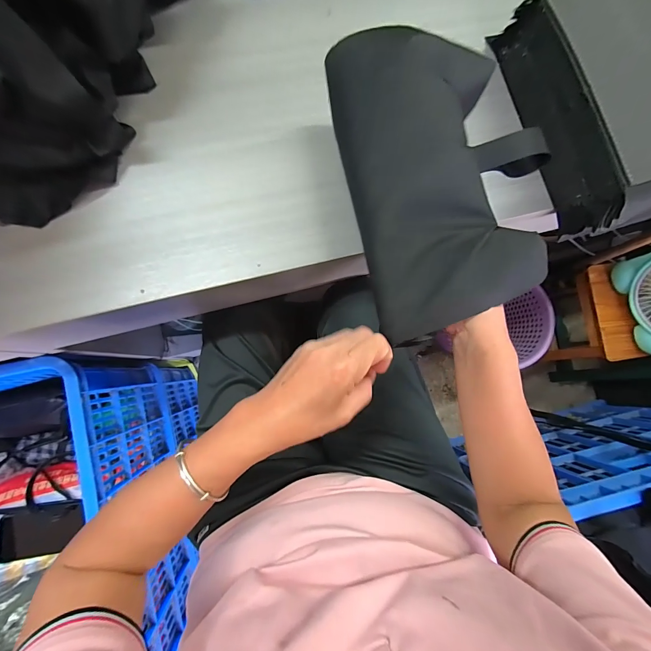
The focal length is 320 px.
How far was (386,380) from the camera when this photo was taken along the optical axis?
44.2 cm

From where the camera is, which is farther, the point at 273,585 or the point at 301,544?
the point at 301,544

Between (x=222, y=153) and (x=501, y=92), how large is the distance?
0.380m

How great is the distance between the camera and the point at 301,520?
354 mm

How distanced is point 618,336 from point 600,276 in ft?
0.463

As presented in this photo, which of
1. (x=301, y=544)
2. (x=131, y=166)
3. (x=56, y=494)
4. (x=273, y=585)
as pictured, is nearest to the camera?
(x=273, y=585)

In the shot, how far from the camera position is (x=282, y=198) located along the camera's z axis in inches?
15.26

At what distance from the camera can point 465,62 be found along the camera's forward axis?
11.59 inches

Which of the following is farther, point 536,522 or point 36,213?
point 36,213

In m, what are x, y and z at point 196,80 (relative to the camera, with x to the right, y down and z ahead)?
(-0.158, -0.301, 0.398)

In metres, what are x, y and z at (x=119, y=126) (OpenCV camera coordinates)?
(-0.224, -0.217, 0.353)

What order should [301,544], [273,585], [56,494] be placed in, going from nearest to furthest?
[273,585] < [301,544] < [56,494]

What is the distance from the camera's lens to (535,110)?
400mm

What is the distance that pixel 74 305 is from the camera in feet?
1.148

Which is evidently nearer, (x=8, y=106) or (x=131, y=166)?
(x=8, y=106)

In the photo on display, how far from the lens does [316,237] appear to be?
0.379 meters

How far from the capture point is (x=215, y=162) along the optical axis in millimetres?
389

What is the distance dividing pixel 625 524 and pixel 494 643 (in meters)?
0.504

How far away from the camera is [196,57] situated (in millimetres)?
399

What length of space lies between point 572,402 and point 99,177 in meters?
1.438

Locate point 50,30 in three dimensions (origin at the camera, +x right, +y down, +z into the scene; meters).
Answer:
(-0.237, -0.253, 0.278)

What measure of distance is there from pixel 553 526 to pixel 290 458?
29.5 cm

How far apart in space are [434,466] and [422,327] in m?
0.242
